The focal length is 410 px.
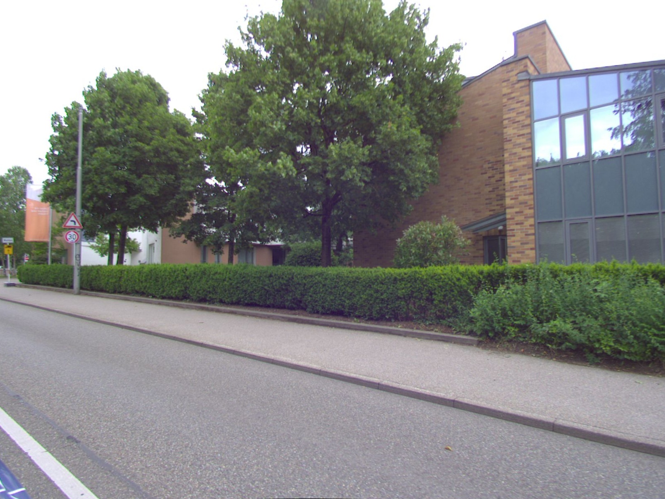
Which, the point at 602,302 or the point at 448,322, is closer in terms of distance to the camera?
the point at 602,302

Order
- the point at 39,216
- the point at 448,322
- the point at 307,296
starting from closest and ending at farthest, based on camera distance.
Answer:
the point at 448,322, the point at 307,296, the point at 39,216

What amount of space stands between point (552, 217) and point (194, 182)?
16.0 m

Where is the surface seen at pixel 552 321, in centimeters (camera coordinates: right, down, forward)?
(374, 119, 727)

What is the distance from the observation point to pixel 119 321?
10712mm

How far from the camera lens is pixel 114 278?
17615 millimetres

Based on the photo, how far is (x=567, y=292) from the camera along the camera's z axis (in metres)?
7.26

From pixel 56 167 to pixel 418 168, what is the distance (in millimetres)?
19467

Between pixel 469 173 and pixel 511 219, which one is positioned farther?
pixel 469 173

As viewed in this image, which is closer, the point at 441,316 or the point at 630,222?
the point at 441,316

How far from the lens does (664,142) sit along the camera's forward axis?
10.7 meters

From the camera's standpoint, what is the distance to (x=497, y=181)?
14875 mm

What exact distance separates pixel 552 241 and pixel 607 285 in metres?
5.19

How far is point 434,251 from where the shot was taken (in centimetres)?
1028

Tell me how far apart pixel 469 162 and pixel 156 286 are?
12.5 m

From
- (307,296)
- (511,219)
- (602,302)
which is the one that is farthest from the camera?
(511,219)

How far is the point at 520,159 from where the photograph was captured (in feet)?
41.5

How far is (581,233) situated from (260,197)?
8.84 meters

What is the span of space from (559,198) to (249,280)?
9151 millimetres

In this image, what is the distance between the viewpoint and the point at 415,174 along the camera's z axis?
11377 millimetres

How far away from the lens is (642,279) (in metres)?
7.27

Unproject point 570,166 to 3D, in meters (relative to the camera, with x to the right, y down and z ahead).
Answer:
(6.63, -2.27, 11.94)

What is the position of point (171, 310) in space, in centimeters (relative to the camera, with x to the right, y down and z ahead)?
(-538, 197, 1359)
